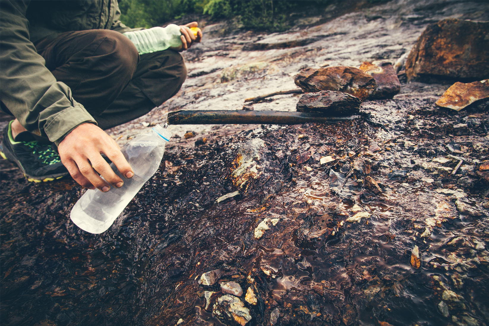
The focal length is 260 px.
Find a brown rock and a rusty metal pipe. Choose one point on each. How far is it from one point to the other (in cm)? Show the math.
Brown rock: at (337, 80), depth ≈ 74.6 cm
Rusty metal pipe: at (248, 117), depth ≈ 61.2 cm
Gap across the image ≈ 29.3 cm
Depth gap = 74.6 - 61.2 = 13.4 cm
Total distance = √(gap across the image² + depth gap²) = √(29.3² + 13.4²) = 32.2 cm
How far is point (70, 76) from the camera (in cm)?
61.0
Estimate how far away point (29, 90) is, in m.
0.458
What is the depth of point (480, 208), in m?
0.413
